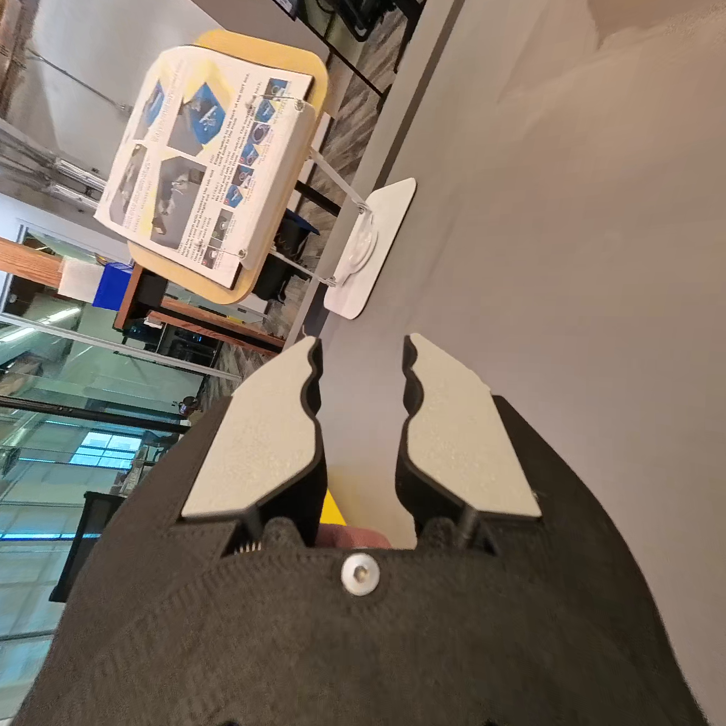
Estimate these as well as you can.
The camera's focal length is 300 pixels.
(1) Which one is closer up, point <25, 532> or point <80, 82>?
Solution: point <80, 82>
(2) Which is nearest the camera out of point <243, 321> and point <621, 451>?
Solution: point <621, 451>
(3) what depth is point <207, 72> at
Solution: 0.42 meters
